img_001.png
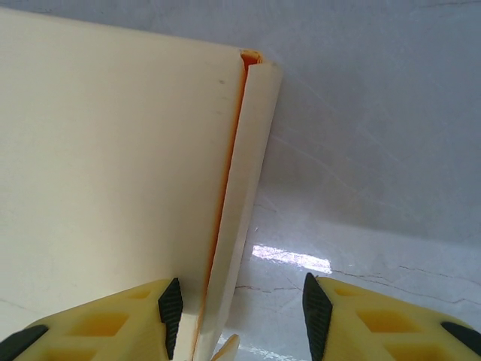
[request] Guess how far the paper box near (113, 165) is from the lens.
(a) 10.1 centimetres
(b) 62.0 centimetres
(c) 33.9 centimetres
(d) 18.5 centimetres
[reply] a
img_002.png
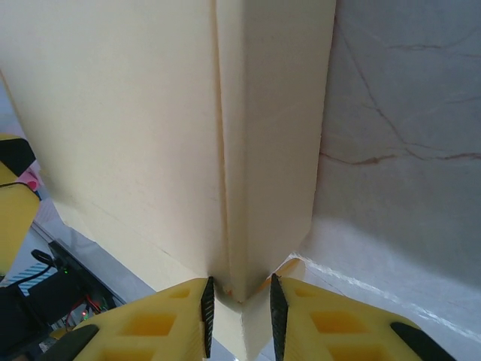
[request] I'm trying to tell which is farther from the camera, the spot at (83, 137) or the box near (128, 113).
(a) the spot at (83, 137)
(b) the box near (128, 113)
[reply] a
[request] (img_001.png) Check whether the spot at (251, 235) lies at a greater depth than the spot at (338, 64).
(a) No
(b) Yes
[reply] b
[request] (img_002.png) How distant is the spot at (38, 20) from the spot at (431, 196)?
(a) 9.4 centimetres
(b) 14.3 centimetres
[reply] b
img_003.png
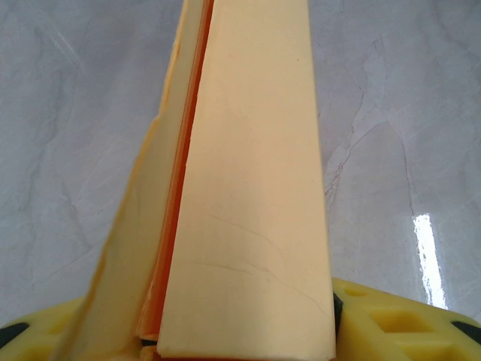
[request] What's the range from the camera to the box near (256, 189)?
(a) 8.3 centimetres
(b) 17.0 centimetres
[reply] a
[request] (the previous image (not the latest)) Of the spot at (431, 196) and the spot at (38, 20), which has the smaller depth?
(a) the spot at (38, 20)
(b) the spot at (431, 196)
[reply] b
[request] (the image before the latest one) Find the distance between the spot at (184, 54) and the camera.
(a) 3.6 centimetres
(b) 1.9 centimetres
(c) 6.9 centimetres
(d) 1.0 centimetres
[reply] c
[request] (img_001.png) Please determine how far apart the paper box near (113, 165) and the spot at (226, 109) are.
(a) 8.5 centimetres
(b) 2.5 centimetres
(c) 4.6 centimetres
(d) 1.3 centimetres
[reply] c
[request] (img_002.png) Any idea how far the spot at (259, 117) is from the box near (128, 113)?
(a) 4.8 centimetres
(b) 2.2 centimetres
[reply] a
